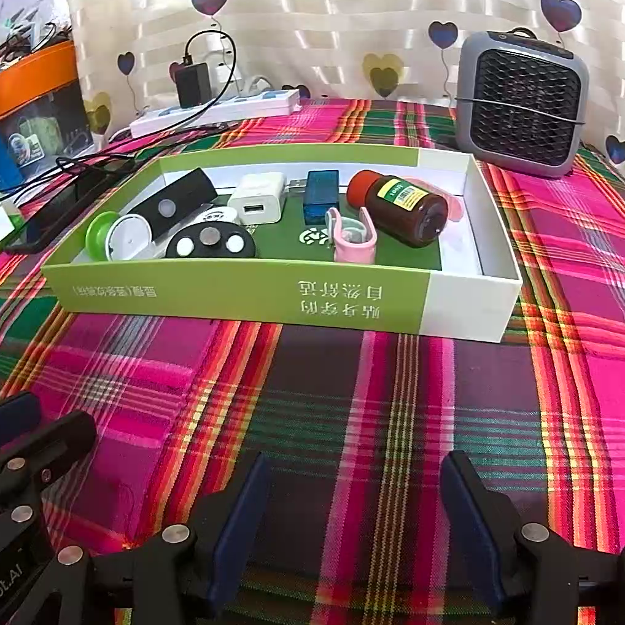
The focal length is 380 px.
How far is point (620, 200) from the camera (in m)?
0.285
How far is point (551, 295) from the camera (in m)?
0.181
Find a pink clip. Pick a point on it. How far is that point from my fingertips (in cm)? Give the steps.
Where the fingertips would meet: pixel (355, 468), depth: about 12.9 cm
Pink clip: pixel (355, 236), depth: about 18.7 cm
Forward = object depth - fingertip depth = 18.7 - 12.9 = 5.8 cm
Right of the fingertips: about 0.1 cm
Down from the fingertips: about -10.2 cm
Distance = sqrt(forward^2 + right^2 + down^2) = sqrt(5.8^2 + 0.1^2 + (-10.2)^2) = 11.7 cm
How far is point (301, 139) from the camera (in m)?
0.331
